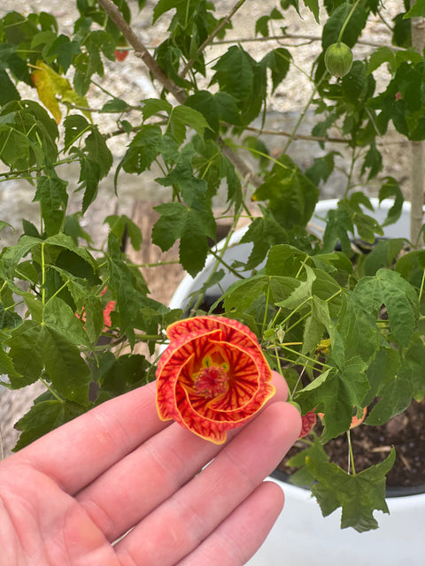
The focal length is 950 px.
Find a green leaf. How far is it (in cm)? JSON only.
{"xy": [124, 288], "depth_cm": 49.5}
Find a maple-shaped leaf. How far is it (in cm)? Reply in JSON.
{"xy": [351, 492], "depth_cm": 52.9}
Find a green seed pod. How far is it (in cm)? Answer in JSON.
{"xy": [338, 59], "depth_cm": 52.0}
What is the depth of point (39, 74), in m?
0.622
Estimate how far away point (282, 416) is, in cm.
49.6
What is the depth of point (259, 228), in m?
0.575
